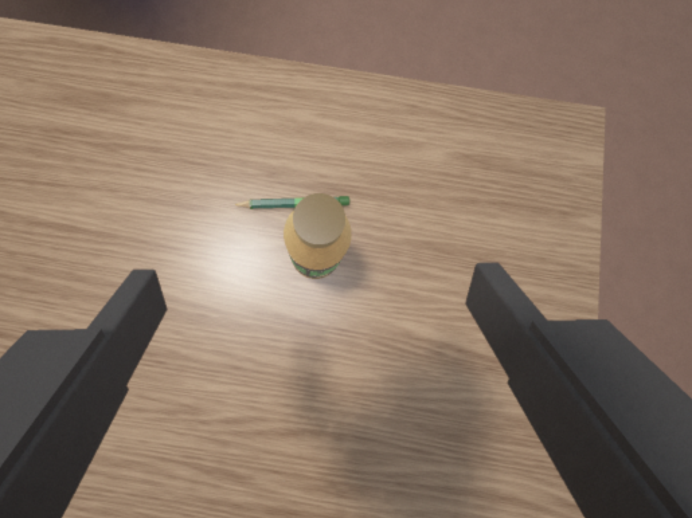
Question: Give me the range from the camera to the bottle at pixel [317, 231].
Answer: 19.6 cm

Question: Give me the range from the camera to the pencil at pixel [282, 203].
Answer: 32.4 cm

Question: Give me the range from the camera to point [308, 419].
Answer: 30.8 cm

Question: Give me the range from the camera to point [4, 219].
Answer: 30.2 cm

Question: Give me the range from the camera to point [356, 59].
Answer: 121.7 cm

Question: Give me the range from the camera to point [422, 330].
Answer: 33.0 cm

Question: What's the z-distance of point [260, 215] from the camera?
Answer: 32.9 cm

